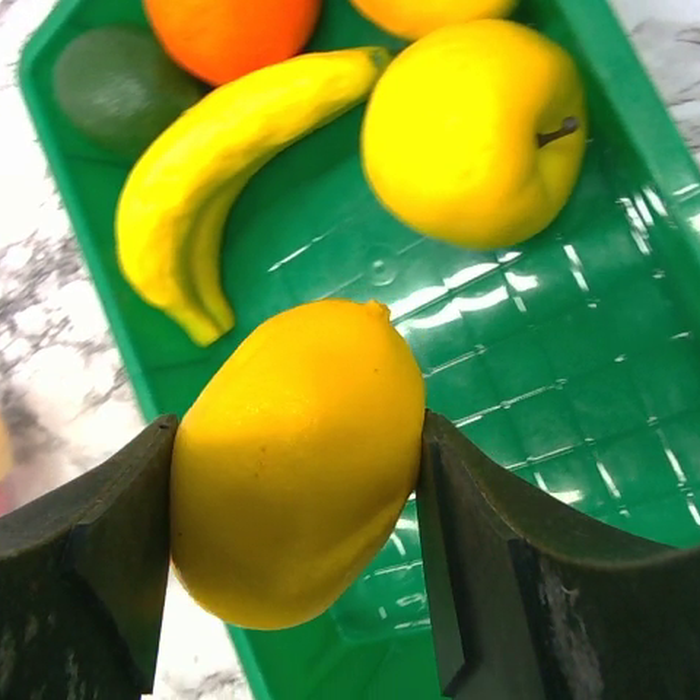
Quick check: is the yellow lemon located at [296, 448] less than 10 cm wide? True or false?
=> true
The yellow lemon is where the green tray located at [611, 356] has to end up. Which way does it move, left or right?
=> left
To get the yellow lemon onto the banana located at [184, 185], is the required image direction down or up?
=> up
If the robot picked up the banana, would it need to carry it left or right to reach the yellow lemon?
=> right
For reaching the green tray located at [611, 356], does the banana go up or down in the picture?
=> down
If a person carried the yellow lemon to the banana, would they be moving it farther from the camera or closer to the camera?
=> farther
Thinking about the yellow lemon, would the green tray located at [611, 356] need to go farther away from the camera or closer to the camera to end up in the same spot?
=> closer
